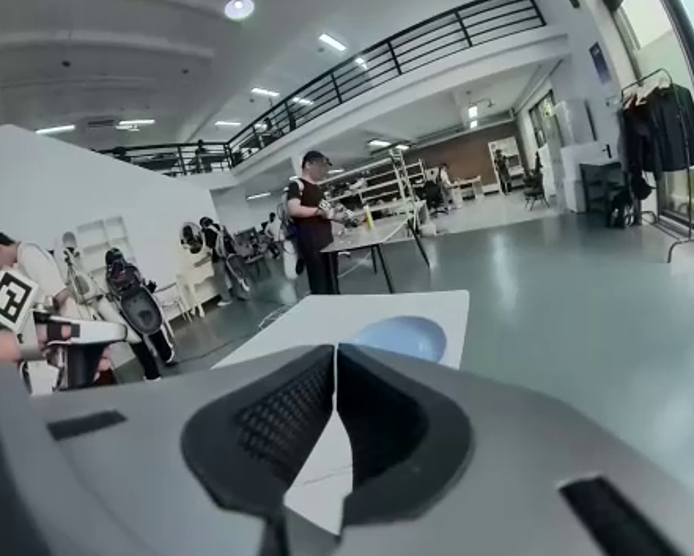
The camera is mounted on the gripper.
[request] What's the straight distance from the spot at pixel (463,263) over to the plate at (403,339)?
[reply] 8.1 feet
[request] what is distance between the spot at pixel (159,74) and the spot at pixel (416,276)
[reply] 24.9 feet
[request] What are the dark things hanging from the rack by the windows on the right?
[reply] They are dark clothes on hangers.
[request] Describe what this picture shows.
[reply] A gripper with black fingers points toward a white table with a blue dish on it, in a large open workspace where several people are standing and working.
[request] How far is the spot at pixel (402,68) from the spot at pixel (518,266)?
[reply] 12.1 feet
